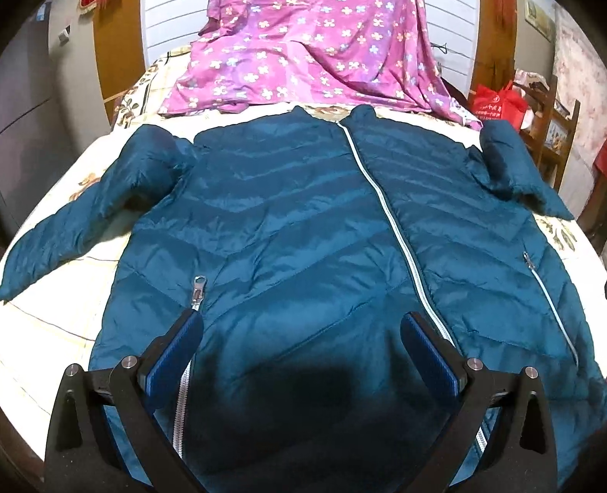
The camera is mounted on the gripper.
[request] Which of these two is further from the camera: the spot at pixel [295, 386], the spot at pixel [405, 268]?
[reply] the spot at pixel [405, 268]
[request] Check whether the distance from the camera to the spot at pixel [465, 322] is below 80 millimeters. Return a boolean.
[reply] false
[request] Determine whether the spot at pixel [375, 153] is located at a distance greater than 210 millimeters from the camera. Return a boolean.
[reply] true
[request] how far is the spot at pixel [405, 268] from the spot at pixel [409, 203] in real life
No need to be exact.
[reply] 93 millimeters
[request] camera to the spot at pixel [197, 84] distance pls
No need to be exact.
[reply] 573 millimeters
